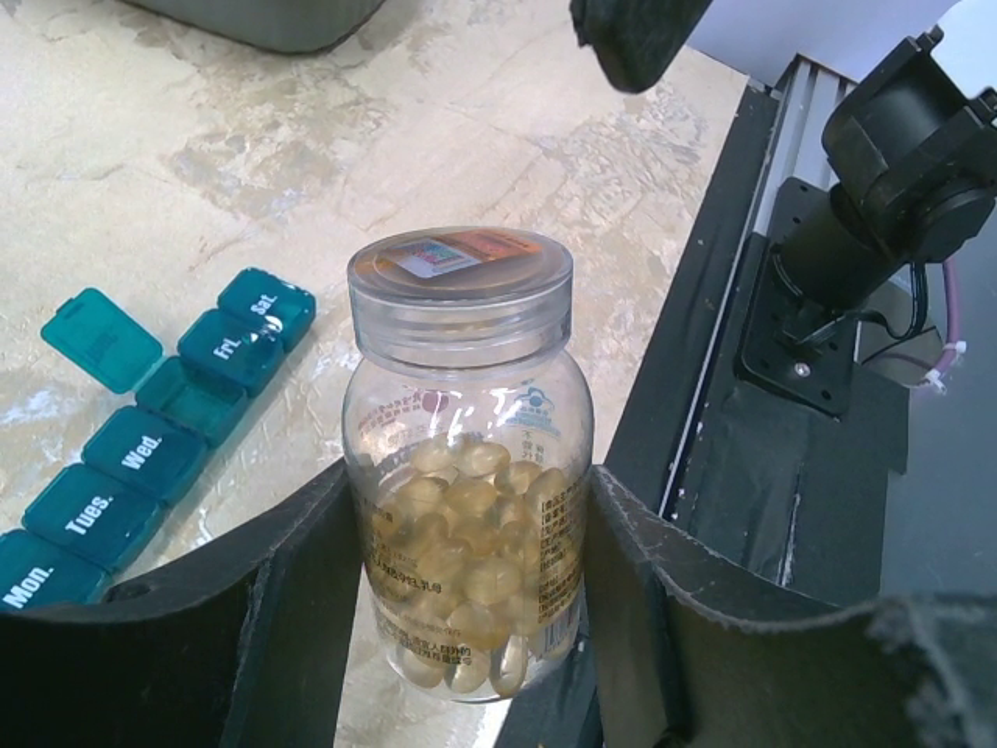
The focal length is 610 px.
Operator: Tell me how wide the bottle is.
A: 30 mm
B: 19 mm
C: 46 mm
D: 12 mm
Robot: C: 46 mm
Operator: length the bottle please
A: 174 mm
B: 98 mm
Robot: B: 98 mm
